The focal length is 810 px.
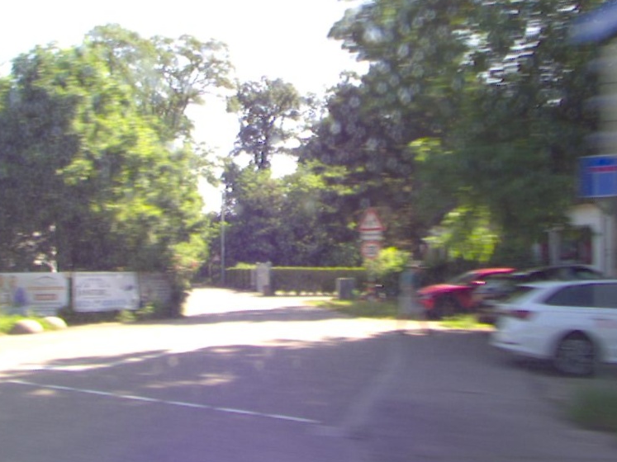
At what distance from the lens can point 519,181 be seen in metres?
14.0

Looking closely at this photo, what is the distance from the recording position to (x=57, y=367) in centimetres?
1208

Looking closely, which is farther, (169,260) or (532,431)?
(169,260)

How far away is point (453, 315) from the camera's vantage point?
25161 millimetres

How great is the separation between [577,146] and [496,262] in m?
14.4

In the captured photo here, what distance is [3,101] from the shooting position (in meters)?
25.1

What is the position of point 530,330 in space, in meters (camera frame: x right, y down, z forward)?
(3.36, 1.47, 12.62)

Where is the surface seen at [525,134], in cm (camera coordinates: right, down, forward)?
(381, -162, 1486)

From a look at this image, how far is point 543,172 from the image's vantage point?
556 inches

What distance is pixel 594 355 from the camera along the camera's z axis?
12.5 metres

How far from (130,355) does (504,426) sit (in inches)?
294

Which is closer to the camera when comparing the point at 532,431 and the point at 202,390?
the point at 532,431

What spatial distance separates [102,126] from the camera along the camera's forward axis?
85.5 feet

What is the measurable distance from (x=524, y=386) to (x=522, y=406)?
161cm

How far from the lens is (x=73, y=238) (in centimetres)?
2698

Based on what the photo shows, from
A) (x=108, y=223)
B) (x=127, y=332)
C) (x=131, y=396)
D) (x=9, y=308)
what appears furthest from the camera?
(x=108, y=223)

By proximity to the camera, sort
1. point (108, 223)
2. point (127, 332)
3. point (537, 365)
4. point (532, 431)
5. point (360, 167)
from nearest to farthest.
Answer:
point (532, 431) → point (537, 365) → point (127, 332) → point (108, 223) → point (360, 167)

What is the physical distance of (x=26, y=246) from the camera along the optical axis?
26.6 meters

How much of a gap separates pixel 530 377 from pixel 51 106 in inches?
728

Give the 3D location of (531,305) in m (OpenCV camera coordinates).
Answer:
(3.39, 1.12, 12.76)

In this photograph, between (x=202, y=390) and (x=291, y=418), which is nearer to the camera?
(x=291, y=418)

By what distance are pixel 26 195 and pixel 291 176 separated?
52032 mm

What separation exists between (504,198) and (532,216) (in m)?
0.60
